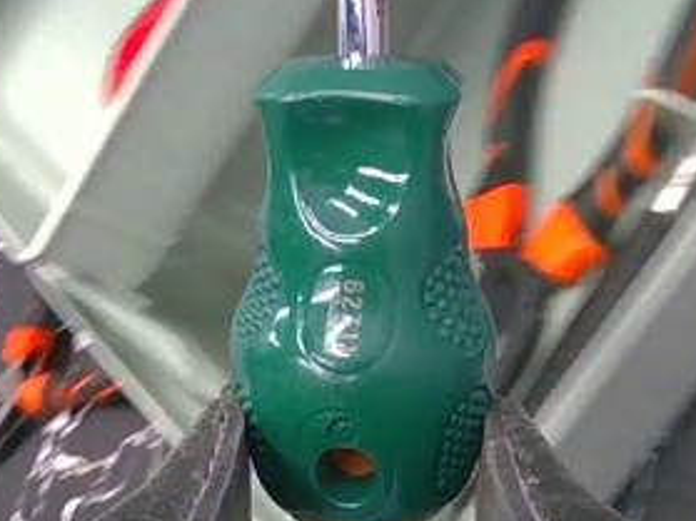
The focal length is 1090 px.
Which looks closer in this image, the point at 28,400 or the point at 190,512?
the point at 190,512

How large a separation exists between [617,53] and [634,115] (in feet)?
0.122

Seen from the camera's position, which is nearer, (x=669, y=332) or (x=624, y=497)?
(x=669, y=332)

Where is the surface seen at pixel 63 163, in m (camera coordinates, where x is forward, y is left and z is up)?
(0.371, 0.096, 0.033)

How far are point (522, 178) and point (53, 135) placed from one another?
16.9 centimetres

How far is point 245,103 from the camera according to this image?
32.6 centimetres

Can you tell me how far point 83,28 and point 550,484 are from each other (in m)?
0.321

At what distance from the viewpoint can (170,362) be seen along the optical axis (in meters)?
0.360

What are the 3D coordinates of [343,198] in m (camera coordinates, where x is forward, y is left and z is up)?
(0.124, 0.000, 0.007)

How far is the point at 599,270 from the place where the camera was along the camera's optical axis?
37.6 cm

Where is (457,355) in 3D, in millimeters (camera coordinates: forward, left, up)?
(126, -13, -11)

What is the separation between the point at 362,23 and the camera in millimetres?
129

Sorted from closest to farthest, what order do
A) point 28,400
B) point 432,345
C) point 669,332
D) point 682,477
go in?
point 432,345, point 669,332, point 682,477, point 28,400

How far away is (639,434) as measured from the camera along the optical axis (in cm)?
32.2

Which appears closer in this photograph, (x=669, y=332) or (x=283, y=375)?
(x=283, y=375)

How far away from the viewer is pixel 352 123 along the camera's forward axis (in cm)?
12.2

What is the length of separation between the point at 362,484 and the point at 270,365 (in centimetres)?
1.9

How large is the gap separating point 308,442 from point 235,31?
0.678 ft

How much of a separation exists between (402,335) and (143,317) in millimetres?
230

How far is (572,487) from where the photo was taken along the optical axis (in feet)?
0.347

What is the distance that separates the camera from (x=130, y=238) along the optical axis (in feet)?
1.060

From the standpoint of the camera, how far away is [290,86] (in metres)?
0.124

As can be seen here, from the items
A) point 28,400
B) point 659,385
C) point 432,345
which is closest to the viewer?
point 432,345
